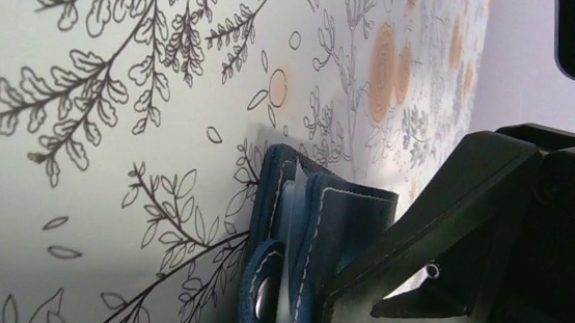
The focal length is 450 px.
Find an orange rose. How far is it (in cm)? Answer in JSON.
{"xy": [384, 43], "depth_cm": 17.9}
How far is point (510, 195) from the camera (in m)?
0.12
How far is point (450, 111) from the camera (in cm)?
40.7
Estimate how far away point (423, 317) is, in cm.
12.7
